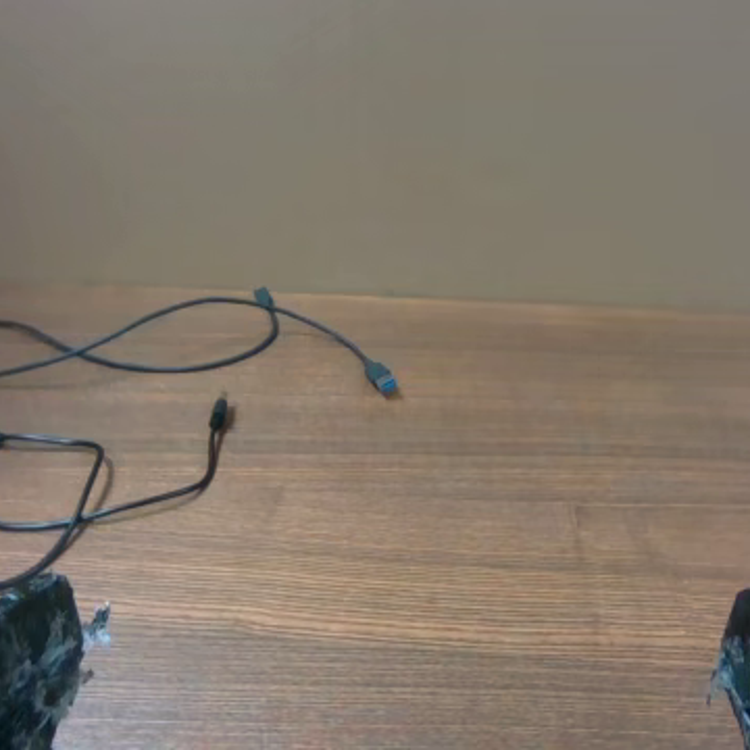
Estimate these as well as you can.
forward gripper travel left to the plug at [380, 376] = 37 cm
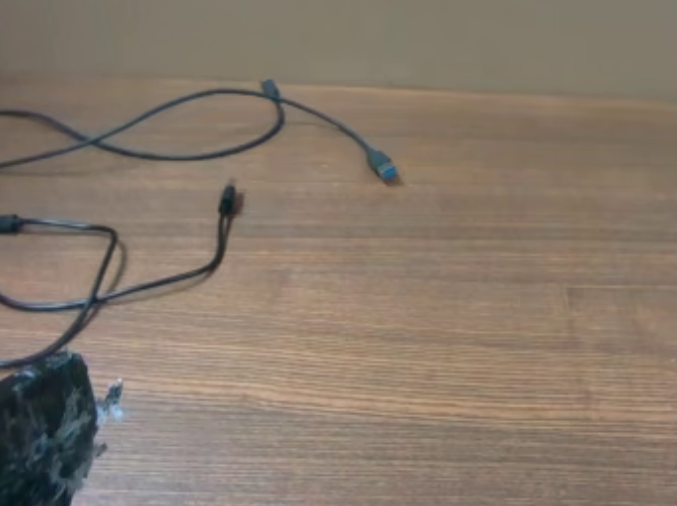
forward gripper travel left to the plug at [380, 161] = 37 cm
